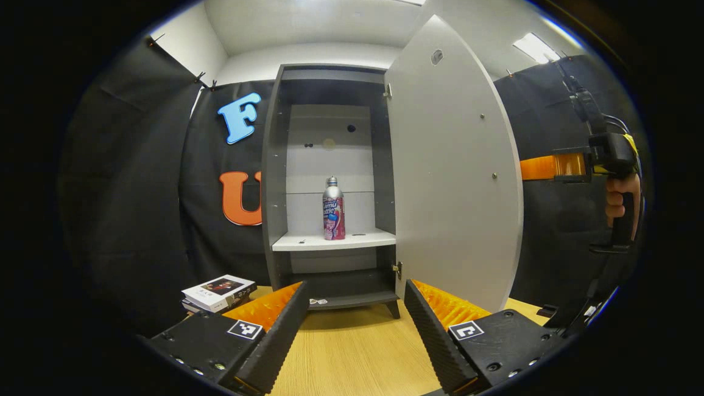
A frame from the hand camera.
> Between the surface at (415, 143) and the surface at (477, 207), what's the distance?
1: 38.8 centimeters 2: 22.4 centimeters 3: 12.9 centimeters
2
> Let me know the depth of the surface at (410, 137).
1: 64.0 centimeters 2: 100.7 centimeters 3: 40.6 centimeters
3
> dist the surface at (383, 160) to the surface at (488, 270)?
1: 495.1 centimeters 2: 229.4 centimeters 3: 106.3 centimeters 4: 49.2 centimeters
4
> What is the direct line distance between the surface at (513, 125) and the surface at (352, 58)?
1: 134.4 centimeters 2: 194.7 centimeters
1
